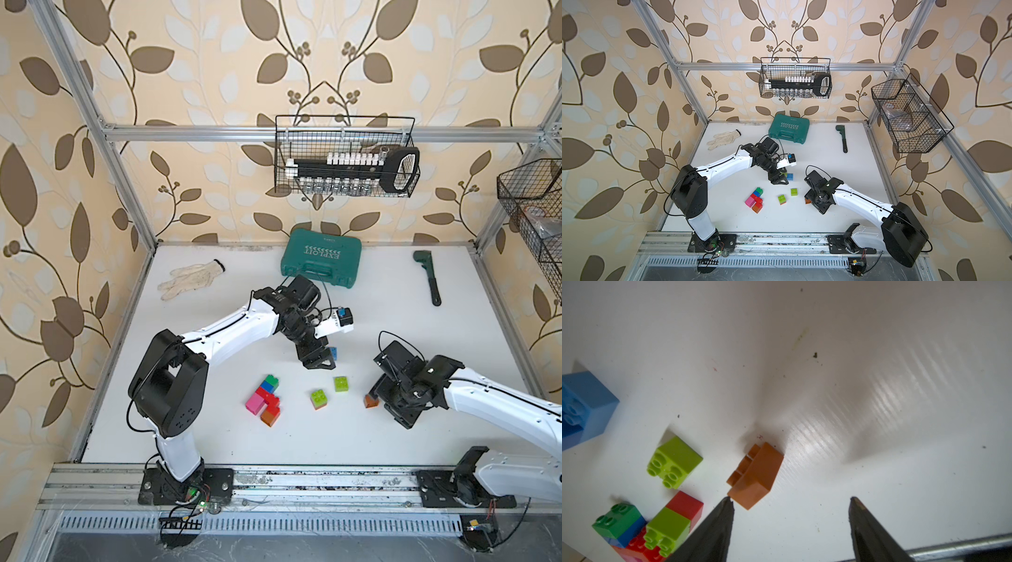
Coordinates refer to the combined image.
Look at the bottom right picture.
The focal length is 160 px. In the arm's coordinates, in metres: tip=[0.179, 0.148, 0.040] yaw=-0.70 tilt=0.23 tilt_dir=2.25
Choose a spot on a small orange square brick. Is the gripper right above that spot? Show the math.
Small orange square brick: pixel (757, 476)
Spot straight below the gripper: (800, 467)
Error right in the picture: about -0.025 m
Error up in the picture: about 0.012 m, after correcting for the viewing angle (in raw pixels, the point is below the landing spot)
Picture right, in the arm's axes = (cos(yaw), sin(yaw)) = (cos(-0.70), sin(-0.70)) = (0.765, -0.644)
Picture up, in the arm's axes = (-sin(yaw), cos(yaw)) = (0.644, 0.765)
Move = error right * picture right + error up * picture up = -0.025 * (0.765, -0.644) + 0.012 * (0.644, 0.765) = (-0.011, 0.025) m
New position = tip + move = (0.179, 0.148) + (-0.011, 0.025) = (0.168, 0.173) m
Length of the move = sqrt((-0.011)^2 + 0.025^2) = 0.027 m
Lined up (within 0.02 m)? 0.027 >= 0.02, so no
